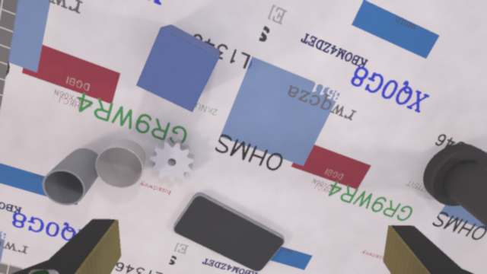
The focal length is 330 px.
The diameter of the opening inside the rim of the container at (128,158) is 5.4 centimeters.
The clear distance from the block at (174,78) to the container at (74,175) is 12.8 centimeters.
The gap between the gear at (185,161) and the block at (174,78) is 6.2 centimeters.
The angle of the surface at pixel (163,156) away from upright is 90°.
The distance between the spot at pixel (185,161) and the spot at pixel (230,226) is 12.1 centimeters.
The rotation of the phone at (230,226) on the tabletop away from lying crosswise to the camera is 34°.
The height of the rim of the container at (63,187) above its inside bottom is 5.4 centimeters.
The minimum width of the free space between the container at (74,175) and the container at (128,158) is 0.4 centimeters.
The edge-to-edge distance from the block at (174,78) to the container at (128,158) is 8.7 centimeters.
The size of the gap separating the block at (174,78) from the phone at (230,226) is 13.6 centimeters.
